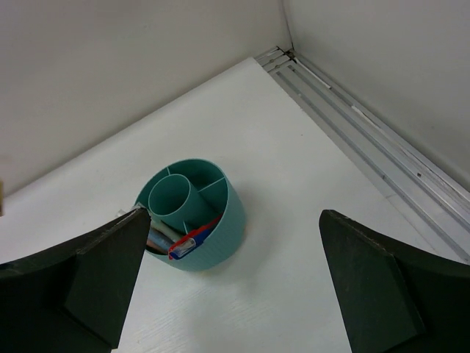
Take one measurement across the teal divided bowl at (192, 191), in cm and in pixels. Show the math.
Actual span ≈ 16.0 cm
Opposite edges: (178, 162), (206, 268)
Span in the image = √((206 - 178)² + (268 - 162)²) = 110 px
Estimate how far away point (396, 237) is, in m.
0.360
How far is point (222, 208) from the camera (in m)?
0.424
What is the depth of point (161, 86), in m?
0.665
